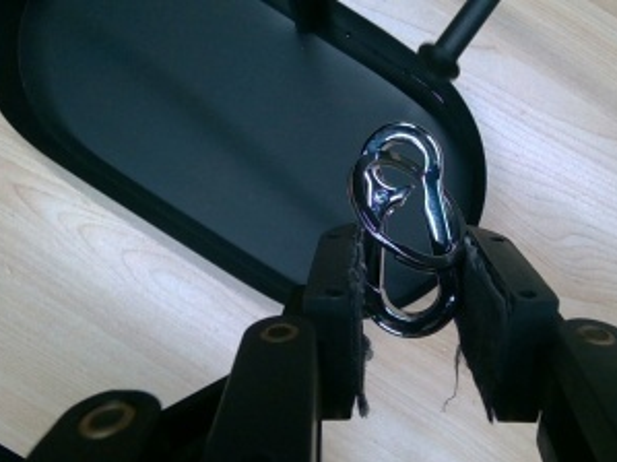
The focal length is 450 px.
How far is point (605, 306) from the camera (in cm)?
27.4
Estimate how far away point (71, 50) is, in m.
0.262
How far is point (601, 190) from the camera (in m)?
0.273
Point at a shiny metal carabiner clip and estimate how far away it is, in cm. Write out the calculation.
Pixel: (446, 221)
Endpoints: (394, 125), (424, 336)
Span in the image = sqrt((424 - 394)**2 + (336 - 125)**2) = 213 px
Real span ~ 4.6 cm
Depth = focal length * real span / span in the image = 450 * 4.6 / 213 = 9.7 cm
